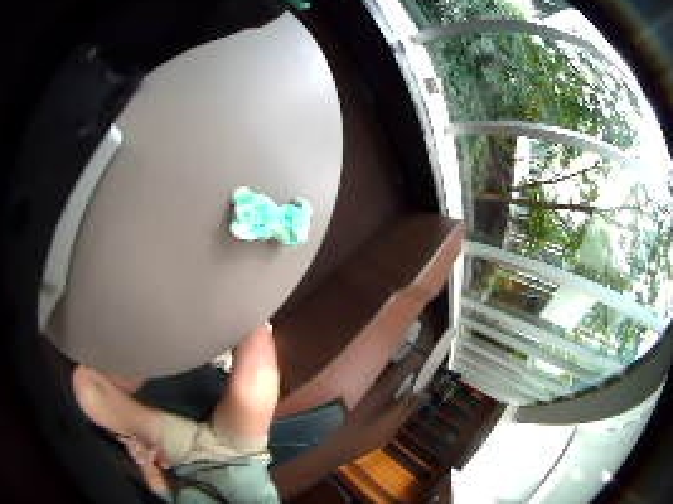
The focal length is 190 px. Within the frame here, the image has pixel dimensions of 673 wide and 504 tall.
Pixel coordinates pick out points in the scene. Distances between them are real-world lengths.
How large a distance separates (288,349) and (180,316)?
60.4 centimetres

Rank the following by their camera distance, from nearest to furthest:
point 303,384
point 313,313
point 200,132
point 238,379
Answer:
1. point 200,132
2. point 238,379
3. point 303,384
4. point 313,313

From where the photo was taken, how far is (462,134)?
1071mm

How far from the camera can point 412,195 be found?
142.4 cm

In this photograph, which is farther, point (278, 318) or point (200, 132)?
point (278, 318)

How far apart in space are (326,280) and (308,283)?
10.4 centimetres

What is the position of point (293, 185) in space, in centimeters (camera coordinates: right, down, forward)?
(-9.1, -14.1, 38.5)

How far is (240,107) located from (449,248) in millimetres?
1186

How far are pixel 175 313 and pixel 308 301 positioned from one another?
29.89 inches

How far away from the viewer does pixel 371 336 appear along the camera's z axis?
0.816m

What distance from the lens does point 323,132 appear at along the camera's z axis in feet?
1.266

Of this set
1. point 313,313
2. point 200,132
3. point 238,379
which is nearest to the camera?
point 200,132

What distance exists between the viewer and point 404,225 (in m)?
1.229

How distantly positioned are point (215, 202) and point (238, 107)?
0.184m

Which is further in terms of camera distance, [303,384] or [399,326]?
[399,326]

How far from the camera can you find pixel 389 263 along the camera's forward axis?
1.009m

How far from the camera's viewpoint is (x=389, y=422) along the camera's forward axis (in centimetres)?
278.5

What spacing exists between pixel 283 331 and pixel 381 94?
1.555 meters

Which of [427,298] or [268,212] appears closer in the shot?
[268,212]

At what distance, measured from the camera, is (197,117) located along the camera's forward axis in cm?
23.5

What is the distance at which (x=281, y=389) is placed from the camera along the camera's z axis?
643 millimetres

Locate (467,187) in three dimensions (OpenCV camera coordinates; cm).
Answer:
(108.7, -54.2, 132.8)

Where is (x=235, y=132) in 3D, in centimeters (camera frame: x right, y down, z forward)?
(-18.5, -21.7, 28.4)
